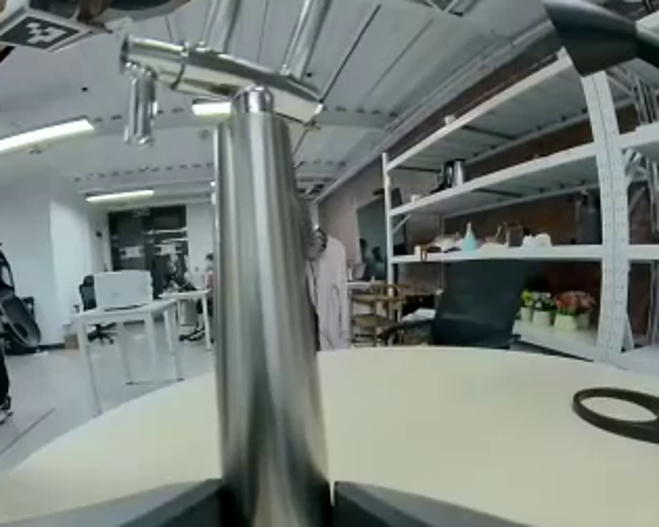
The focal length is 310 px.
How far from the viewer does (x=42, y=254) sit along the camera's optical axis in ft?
11.960

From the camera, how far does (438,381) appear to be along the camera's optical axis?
498 millimetres

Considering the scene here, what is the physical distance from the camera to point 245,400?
7.5 centimetres

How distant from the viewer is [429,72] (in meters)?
3.006

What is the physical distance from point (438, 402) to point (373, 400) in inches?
3.65

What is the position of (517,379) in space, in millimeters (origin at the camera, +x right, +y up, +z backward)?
(329, -184, -489)

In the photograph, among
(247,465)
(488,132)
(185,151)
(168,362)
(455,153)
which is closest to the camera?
(247,465)

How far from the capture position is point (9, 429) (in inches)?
52.25

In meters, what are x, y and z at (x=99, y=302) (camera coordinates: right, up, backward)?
(-1.533, -0.204, -1.772)

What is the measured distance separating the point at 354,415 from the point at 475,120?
6.631ft

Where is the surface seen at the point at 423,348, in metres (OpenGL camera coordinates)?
(0.225, -0.192, -0.722)

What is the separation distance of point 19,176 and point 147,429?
5.662 m

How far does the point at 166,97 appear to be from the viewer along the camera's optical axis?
2.929 meters

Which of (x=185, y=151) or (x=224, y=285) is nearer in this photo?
(x=224, y=285)

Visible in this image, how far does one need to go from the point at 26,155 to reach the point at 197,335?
11.452 feet

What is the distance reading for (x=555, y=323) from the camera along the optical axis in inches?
59.82

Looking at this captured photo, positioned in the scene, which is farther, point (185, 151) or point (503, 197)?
point (185, 151)

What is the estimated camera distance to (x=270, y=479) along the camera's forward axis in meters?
0.071

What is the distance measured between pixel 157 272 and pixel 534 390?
476.0cm

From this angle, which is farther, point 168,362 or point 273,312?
point 168,362

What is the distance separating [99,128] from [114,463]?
4007mm

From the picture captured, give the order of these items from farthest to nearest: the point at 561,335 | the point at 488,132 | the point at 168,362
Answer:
the point at 168,362 → the point at 488,132 → the point at 561,335

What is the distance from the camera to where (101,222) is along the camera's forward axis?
172.67 inches
